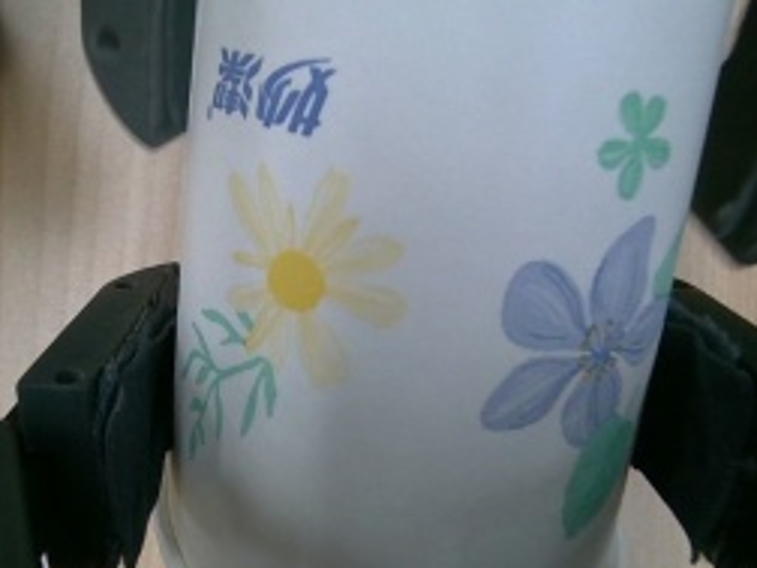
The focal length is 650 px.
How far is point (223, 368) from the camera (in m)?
0.063
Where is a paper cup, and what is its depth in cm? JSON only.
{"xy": [455, 88], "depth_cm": 4.9}
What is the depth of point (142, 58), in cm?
7.1
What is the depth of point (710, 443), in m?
0.070
